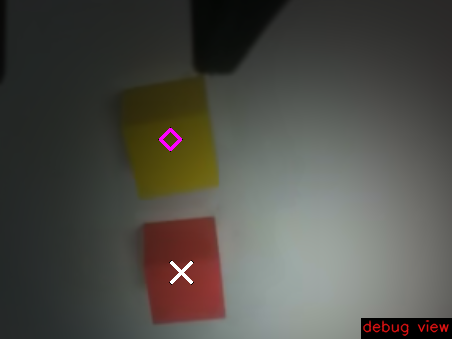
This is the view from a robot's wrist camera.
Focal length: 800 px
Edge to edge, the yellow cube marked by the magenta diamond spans 4 cm.
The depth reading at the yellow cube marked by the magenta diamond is 37 cm.
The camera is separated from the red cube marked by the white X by 42 cm.
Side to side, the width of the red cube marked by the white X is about 4 cm.
